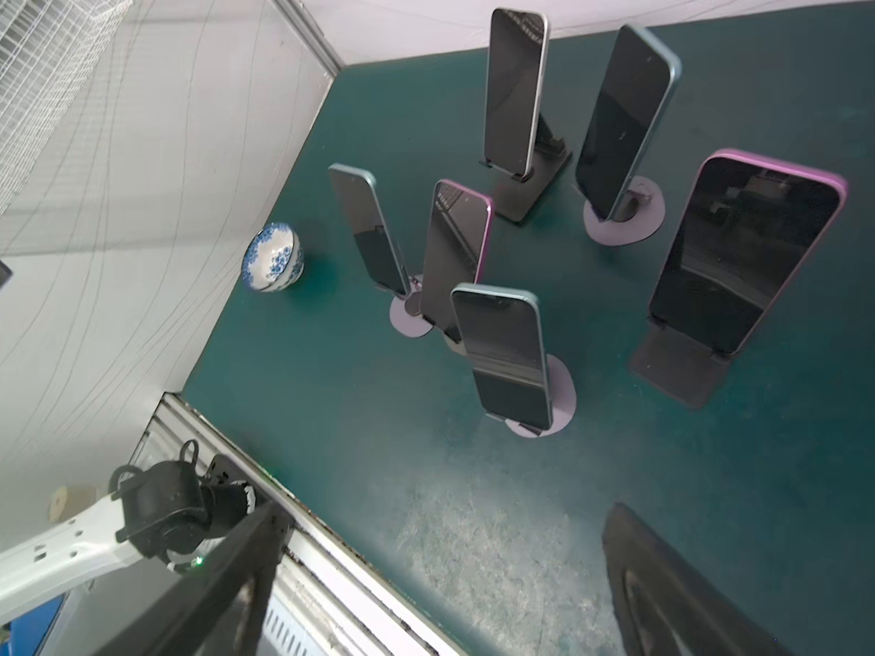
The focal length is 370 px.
Q: If a pan meant to centre the grey stand at [672, 361] went the wrong way, which edge of the view would the grey stand at [672, 361] drift toward, right or left?
A: right
Q: If something struck the purple phone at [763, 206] on its left as seen in the photo, would the purple phone move toward the edge or the middle of the frame?
A: the edge
Q: To slide the purple phone away from the centre of the photo, which side of it should you push on, right or left?
A: left
